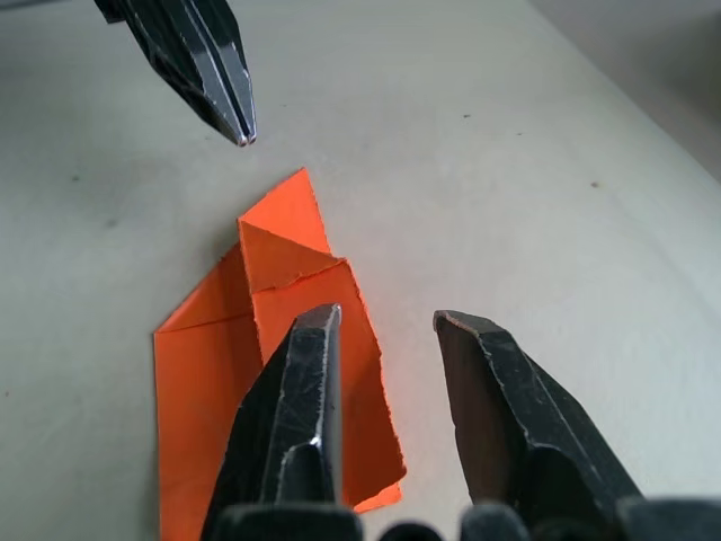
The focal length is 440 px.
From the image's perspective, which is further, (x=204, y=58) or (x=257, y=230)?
(x=257, y=230)

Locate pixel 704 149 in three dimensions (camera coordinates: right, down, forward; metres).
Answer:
(0.185, -0.063, 0.233)

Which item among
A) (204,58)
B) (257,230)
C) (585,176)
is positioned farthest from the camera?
(585,176)

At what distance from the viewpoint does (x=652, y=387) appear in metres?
0.16

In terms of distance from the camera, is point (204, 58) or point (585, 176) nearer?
point (204, 58)

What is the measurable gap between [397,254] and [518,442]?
129mm

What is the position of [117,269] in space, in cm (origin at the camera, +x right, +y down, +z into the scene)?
(-10.0, 0.1, 18.0)

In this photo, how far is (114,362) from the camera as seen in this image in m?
0.16

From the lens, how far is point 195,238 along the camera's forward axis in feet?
0.62

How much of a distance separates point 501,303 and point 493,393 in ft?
0.37

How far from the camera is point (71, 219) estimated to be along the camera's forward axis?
193 mm

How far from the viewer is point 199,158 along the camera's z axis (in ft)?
0.70

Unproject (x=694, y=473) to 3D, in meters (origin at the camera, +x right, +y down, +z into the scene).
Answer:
(0.109, 0.068, 0.142)

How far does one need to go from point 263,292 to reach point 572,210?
14.8 centimetres

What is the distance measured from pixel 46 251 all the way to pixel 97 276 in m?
0.03

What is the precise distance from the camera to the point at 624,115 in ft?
0.80

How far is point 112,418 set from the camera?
0.490 ft

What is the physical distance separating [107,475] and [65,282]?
8.1cm

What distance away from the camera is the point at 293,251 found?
163 millimetres

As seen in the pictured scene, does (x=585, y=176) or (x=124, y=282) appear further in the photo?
(x=585, y=176)

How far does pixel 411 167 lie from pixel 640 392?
0.13m

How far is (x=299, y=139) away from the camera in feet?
0.73

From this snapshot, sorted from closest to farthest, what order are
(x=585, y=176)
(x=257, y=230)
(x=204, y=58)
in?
(x=204, y=58) < (x=257, y=230) < (x=585, y=176)
